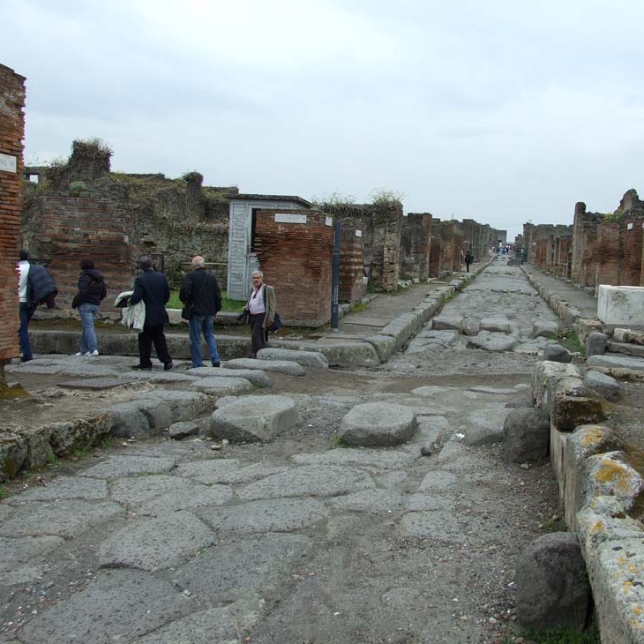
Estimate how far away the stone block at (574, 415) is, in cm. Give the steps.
Edges: (549, 414), (604, 414)
Actual size: about 35.9 cm
Size in the image = 604 - 549 = 55 px
Focal length: about 660 px
Distance = focal length * actual size / size in the image = 660 * 35.9 / 55 = 430.8 cm
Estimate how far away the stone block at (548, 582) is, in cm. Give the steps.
Edges: (551, 532), (551, 633)
Actual size: about 39.6 cm
Size in the image = 633 - 532 = 101 px
Distance = focal length * actual size / size in the image = 660 * 39.6 / 101 = 258.8 cm
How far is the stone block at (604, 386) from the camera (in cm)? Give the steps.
Edges: (584, 375), (620, 394)
Actual size: about 34.8 cm
Size in the image = sqrt((620 - 584)^2 + (394 - 375)^2) = 41 px
Distance = focal length * actual size / size in the image = 660 * 34.8 / 41 = 560.2 cm
